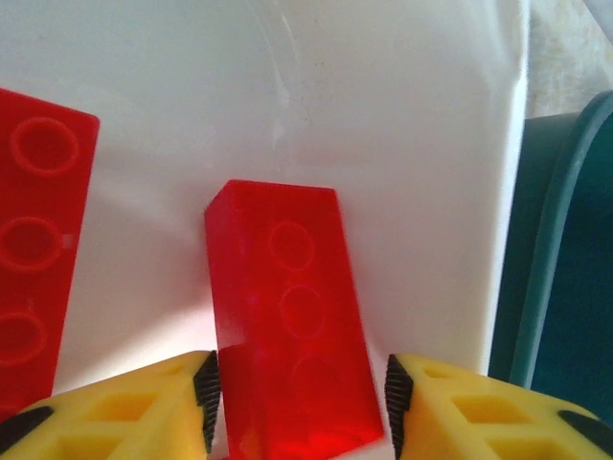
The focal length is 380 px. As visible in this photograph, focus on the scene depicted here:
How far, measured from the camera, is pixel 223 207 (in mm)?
92

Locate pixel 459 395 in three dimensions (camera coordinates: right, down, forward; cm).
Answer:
(3.0, 3.0, 7.0)

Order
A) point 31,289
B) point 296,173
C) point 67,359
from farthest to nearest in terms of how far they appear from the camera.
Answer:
point 296,173, point 67,359, point 31,289

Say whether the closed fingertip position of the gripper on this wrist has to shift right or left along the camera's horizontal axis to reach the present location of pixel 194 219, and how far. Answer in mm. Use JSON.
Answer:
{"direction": "left", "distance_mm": 30}

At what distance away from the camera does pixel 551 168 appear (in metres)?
0.11

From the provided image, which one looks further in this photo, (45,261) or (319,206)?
(319,206)

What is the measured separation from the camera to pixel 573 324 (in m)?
0.23

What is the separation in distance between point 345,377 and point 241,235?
41mm

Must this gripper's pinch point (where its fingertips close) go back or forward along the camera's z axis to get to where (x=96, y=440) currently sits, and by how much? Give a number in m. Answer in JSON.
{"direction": "back", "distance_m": 0.036}

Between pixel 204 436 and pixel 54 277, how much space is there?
46 millimetres

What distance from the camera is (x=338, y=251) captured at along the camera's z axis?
0.10 metres

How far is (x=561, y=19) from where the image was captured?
0.23 m

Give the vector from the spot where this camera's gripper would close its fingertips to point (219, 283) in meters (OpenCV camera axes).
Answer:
(-0.021, -0.022, 0.002)

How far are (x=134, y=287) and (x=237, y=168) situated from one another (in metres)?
0.04

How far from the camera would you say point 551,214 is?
0.334 ft

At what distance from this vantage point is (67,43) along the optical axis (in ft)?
0.26

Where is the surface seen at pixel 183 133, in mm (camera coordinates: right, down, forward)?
(-30, -26, 98)

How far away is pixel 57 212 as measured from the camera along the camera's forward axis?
6.9cm

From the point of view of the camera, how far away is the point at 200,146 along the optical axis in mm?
101

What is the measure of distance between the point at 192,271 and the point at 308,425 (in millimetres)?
51

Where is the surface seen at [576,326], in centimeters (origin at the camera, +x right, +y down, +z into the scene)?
(16.6, 5.6, 22.4)

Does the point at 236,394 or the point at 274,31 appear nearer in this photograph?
the point at 236,394

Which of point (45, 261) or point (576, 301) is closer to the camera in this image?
point (45, 261)

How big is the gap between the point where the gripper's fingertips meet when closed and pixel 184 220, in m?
0.05

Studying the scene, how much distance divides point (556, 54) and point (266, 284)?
0.26 meters

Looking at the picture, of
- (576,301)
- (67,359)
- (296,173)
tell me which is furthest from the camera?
(576,301)

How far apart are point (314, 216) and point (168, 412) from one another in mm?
55
